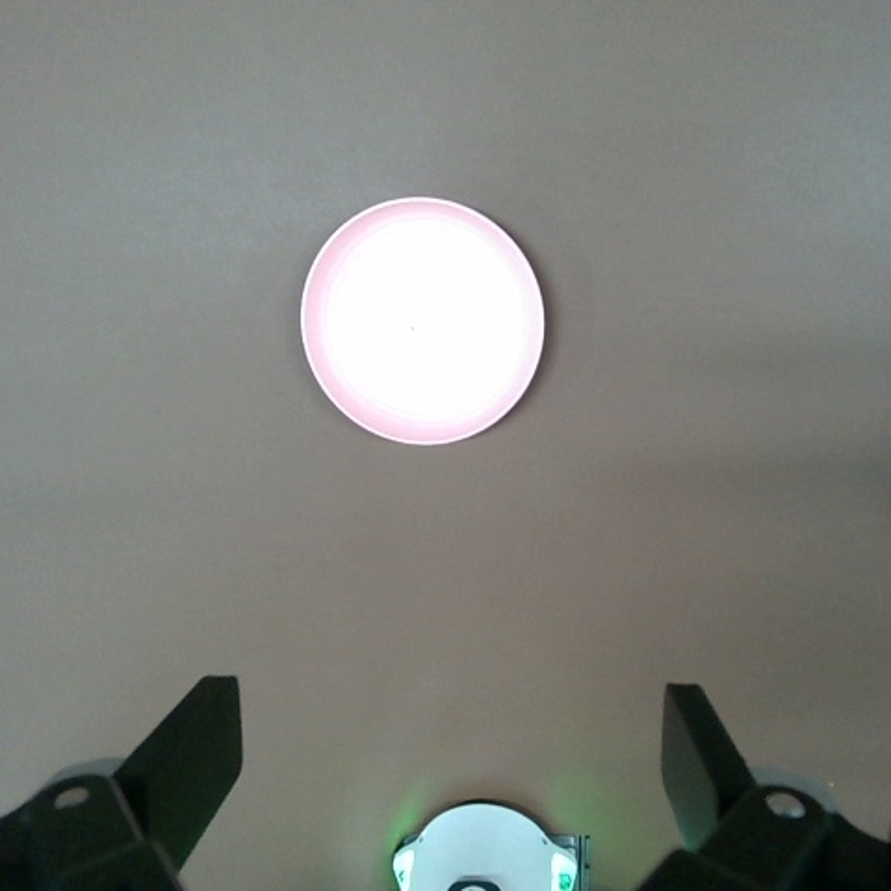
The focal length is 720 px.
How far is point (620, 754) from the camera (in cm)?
70.2
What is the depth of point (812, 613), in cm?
65.4
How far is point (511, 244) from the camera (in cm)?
56.5
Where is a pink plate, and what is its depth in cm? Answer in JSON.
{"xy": [424, 316], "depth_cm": 59.5}
